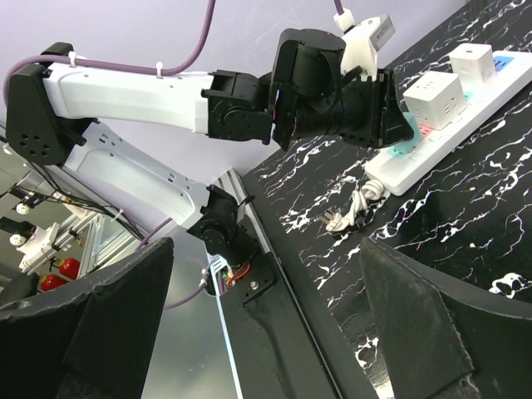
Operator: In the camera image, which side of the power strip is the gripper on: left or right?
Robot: left
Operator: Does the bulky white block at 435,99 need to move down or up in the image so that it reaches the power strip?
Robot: down
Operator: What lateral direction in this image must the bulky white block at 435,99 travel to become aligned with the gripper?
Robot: left
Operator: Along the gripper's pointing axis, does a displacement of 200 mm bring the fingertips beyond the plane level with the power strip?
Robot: no
